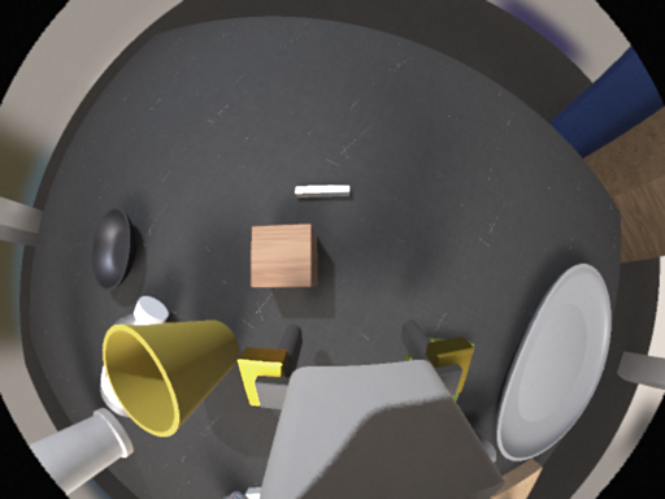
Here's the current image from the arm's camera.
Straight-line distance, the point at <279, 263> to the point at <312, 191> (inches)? 2.7 inches
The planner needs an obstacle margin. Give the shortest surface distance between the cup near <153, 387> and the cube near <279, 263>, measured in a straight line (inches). 2.0 inches
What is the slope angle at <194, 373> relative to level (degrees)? 84°
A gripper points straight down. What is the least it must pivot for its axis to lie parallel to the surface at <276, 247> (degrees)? 90°
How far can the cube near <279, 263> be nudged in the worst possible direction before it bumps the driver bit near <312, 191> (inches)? 1.2 inches
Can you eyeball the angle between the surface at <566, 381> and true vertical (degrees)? 90°
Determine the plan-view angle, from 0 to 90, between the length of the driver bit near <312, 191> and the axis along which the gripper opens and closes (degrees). 1°
